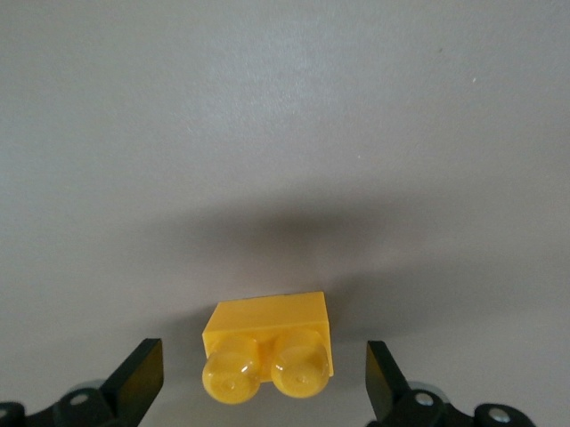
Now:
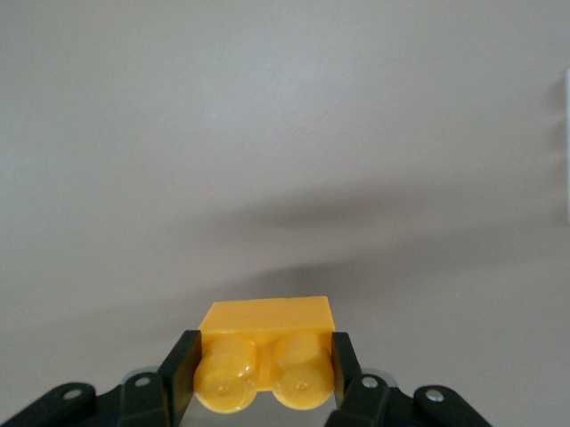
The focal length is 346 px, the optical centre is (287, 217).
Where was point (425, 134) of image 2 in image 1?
out of view
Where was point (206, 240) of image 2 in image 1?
[289, 180]
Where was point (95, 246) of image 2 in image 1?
[108, 193]
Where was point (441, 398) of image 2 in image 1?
on the gripper
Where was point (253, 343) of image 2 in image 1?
moved
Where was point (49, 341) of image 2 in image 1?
[32, 348]
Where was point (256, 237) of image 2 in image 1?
[371, 175]
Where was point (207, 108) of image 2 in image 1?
out of view
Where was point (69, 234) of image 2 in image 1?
[66, 173]
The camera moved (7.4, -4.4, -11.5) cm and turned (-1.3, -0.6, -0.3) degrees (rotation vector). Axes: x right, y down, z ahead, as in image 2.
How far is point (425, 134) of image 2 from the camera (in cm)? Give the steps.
Same point in image 1: out of view, so can't triangulate
Depth by eye ~ 27.7 cm
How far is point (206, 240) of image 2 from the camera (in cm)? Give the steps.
Same point in image 1: (289, 180)
Lens distortion: small
Without the rotation = (289, 180) rotated by (1.3, 0.6, 0.3) degrees = (293, 172)
Parallax in x = 293 - 206 = 87 px
Pixels from centre = 293 - 287 = 6 px
Depth = (focal length * move right - pixels from centre * move ahead) / parallax = (346 * 7.4 - 6 * (-11.5)) / 87 = (2560.4 - (-69)) / 87 = 2629.4 / 87 = 30.2 cm
